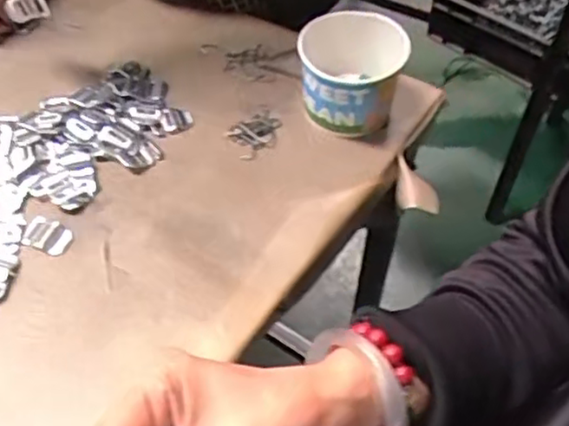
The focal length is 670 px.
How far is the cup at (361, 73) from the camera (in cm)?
58.9
